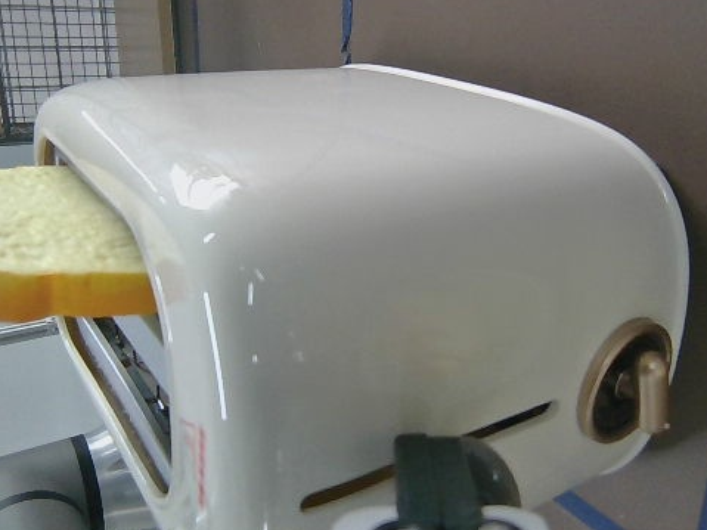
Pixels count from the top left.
Distance to the surface at x=93, y=515 exceeds distance to the surface at x=554, y=313 by how much?

54.5 centimeters

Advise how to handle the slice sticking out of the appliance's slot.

Hold it lightly by its exposed end and pull it straight out of the slot so it doesn't tear or catch.

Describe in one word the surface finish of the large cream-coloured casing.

Glossy

In terms of distance from the camera, by what margin does the surface at x=37, y=211 exceed the surface at x=217, y=285?

6.2 centimeters

Hey, which is nearer the camera, the surface at x=698, y=2 or the surface at x=400, y=50?

the surface at x=698, y=2

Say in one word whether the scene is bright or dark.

Bright

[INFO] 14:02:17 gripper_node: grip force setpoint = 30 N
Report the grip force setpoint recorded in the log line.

The grip force setpoint is 30 N.

